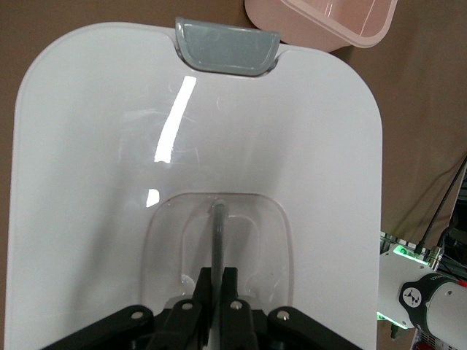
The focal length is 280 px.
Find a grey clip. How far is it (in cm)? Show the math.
Location: (211, 47)
Edge pixels: (177, 42), (274, 57)
Apparent size = sqrt((274 - 177)**2 + (57 - 42)**2) = 98 px
True size ~ 5.6 cm
Depth = focal length * true size / apparent size = 280 * 5.6 / 98 = 16.0 cm
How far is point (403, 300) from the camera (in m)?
0.57
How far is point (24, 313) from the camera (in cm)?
14.7
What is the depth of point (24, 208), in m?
0.15
